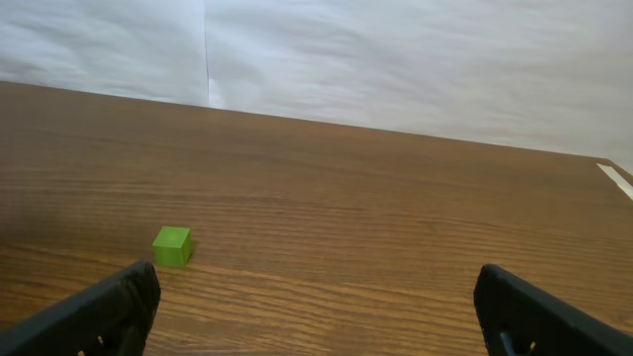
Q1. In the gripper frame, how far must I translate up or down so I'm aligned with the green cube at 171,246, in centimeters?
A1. 12.0cm down

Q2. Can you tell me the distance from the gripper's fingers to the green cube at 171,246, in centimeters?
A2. 24.0cm

